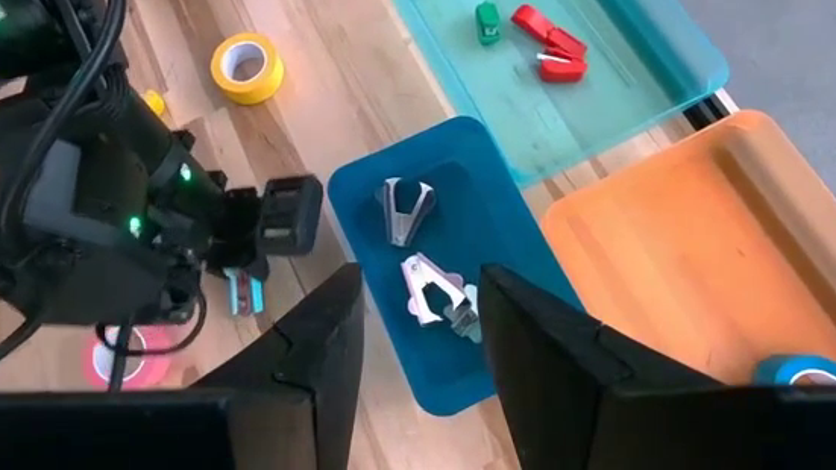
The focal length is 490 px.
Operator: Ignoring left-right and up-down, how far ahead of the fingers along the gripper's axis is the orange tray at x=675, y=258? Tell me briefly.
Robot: About 25.5 cm.
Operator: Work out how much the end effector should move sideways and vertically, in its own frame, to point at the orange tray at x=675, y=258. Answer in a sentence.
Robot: Move 22.6 cm to the right and 12.8 cm down.
